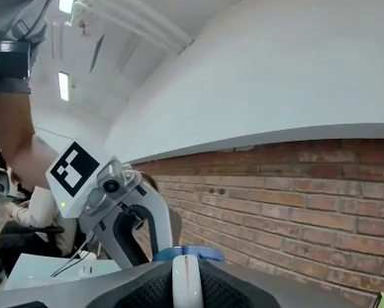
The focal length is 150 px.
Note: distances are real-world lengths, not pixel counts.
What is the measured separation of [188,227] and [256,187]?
45.8 cm

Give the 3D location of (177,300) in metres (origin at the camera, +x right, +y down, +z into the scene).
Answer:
(-0.009, 0.093, 0.067)

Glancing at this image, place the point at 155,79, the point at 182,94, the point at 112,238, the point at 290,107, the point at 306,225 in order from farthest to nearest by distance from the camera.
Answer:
the point at 155,79 > the point at 182,94 > the point at 290,107 > the point at 306,225 > the point at 112,238

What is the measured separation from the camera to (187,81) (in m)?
1.22

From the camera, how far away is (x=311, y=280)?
1.013 ft

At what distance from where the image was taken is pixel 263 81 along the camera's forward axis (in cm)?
63.2

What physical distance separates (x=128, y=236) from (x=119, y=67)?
300.6 centimetres

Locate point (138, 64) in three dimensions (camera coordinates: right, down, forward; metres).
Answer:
(-0.861, -1.508, 2.329)

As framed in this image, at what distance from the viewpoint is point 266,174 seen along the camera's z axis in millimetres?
608

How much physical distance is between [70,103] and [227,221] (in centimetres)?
422.8

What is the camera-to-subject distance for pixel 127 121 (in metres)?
2.43

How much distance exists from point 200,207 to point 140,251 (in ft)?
2.27

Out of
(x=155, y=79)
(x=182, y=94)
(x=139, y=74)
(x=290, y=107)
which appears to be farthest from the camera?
(x=139, y=74)

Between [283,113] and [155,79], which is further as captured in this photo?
[155,79]

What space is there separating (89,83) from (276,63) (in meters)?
3.31

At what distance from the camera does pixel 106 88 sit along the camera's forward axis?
283.9 centimetres

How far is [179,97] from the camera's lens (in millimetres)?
1208

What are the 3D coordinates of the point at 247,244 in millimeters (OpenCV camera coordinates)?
(237, 371, 532)

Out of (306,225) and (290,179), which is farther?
(290,179)

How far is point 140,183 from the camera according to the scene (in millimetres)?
166

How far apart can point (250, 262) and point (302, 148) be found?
508mm

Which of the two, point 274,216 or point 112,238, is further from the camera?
point 274,216

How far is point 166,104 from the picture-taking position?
4.531 ft
